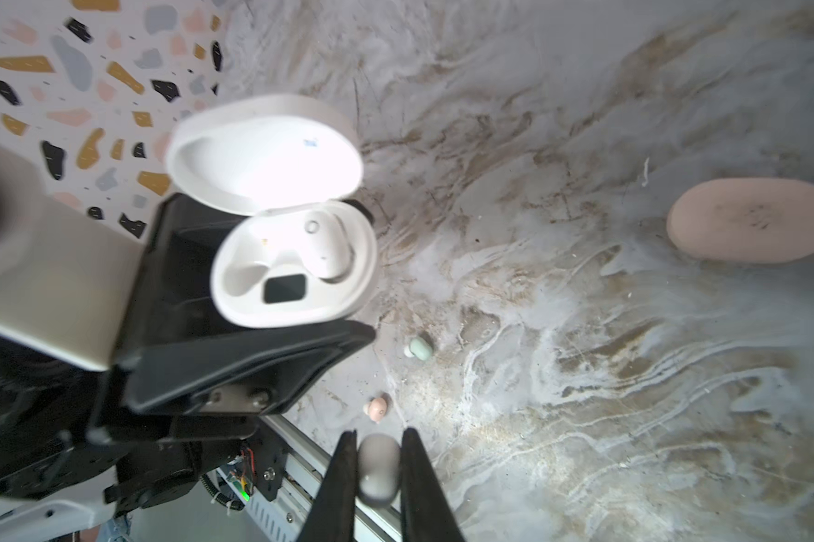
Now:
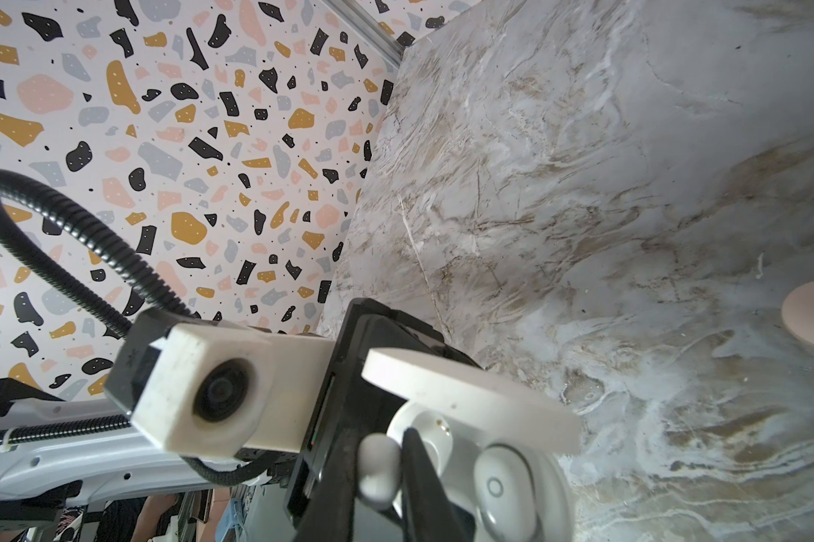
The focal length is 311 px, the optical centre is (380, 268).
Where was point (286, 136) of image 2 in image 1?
[72, 22]
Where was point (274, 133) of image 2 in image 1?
[46, 14]
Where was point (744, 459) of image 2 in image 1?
[626, 375]
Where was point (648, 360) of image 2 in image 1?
[542, 287]
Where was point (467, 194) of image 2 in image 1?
[345, 108]
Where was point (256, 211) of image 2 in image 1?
[43, 143]
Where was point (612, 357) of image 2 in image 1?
[507, 288]
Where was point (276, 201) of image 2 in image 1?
[79, 127]
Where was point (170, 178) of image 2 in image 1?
out of view
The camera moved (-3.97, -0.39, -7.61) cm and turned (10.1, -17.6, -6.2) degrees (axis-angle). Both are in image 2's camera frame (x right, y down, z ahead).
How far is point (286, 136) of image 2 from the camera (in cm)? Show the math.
Match in image 1: (72, 22)
Lens distortion: small, but non-square pixels can throw off triangulation
Depth: about 68.8 cm
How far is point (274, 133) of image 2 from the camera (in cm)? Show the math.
Match in image 1: (46, 14)
Lens distortion: small, but non-square pixels can throw off triangulation
Depth: about 67.4 cm
